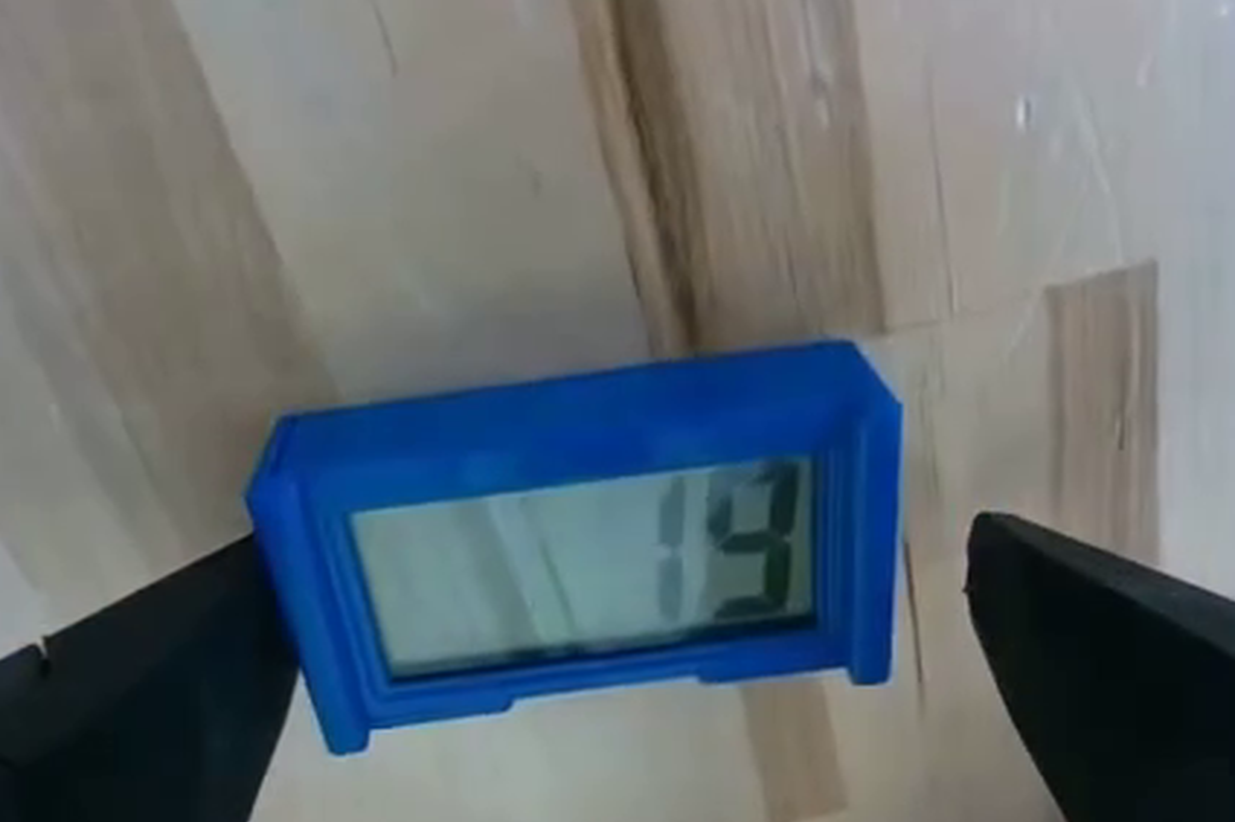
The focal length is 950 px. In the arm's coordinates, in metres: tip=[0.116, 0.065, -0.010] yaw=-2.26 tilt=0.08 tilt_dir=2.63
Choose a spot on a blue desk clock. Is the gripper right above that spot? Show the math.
Blue desk clock: pixel (579, 582)
Where the gripper would land: (664, 567)
Error right in the picture ≈ -0.010 m
Error up in the picture ≈ 0.002 m
Picture right, in the arm's axes = (cos(yaw), sin(yaw)) = (cos(-2.26), sin(-2.26)) = (-0.636, -0.772)
Picture up, in the arm's axes = (-sin(yaw), cos(yaw)) = (0.772, -0.636)
Move = error right × picture right + error up × picture up = -0.010 × (-0.636, -0.772) + 0.002 × (0.772, -0.636) = (0.008, 0.006) m
Target = tip + move = (0.116, 0.065) + (0.008, 0.006) = (0.124, 0.071) m
Distance to move = √(0.008² + 0.006²) = 0.010 m
Lined up (within 0.02 m)? 0.010 < 0.02, so yes
